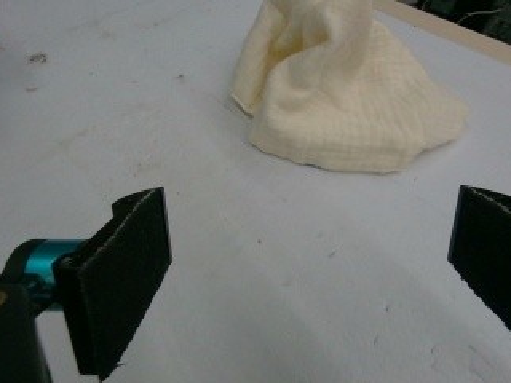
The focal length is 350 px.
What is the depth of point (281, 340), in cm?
17.6
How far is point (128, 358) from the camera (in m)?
0.172
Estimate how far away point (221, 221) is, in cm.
22.3
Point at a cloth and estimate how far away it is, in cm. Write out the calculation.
Position in the image: (347, 106)
Opposite edges: (232, 86), (438, 86)
Size in pixels = 438 − 232 = 206 px
Actual size ≈ 16.3 cm
Distance = focal length × actual size / size in pixels = 350 × 16.3 / 206 = 27.7 cm
